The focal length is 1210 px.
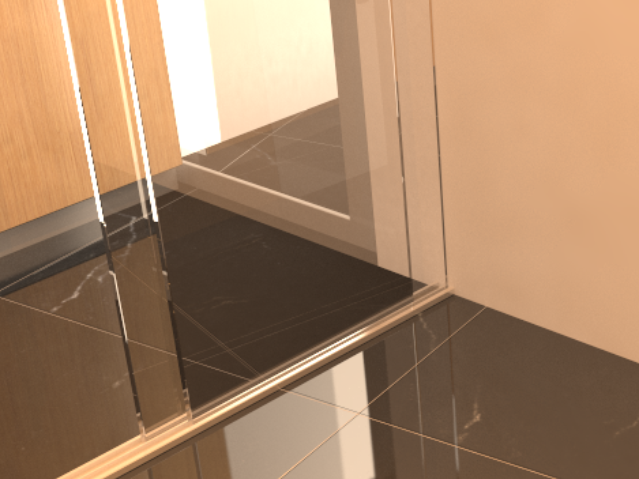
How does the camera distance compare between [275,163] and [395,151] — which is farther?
[395,151]

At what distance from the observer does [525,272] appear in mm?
3048

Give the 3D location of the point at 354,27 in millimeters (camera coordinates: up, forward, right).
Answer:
(489, 2803, 81)

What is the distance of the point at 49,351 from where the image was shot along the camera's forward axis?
3.20 meters

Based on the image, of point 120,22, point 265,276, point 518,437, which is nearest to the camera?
point 120,22

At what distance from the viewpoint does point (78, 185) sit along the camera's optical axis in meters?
3.87

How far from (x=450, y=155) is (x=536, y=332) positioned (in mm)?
498

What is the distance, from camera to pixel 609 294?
113 inches

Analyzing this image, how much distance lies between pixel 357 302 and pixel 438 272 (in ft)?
0.97

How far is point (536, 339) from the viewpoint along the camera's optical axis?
3014 millimetres

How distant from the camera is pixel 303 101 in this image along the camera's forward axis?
2750 millimetres

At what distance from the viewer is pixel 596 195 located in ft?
9.15

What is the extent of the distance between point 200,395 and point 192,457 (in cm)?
15

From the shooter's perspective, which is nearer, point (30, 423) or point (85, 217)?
point (30, 423)

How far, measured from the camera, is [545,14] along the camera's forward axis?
272cm

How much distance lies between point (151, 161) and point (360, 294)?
2.51 feet

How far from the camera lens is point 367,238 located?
301 cm

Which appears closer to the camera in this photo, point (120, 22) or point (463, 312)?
point (120, 22)

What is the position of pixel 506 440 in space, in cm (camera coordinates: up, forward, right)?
(-44, 263, 41)

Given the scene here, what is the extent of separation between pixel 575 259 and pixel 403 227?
0.44 metres

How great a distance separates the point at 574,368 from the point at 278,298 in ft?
2.36

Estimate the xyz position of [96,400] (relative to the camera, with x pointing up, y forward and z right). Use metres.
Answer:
(-0.40, 2.94, -0.55)

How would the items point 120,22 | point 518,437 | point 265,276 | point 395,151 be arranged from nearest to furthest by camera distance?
point 120,22, point 518,437, point 265,276, point 395,151
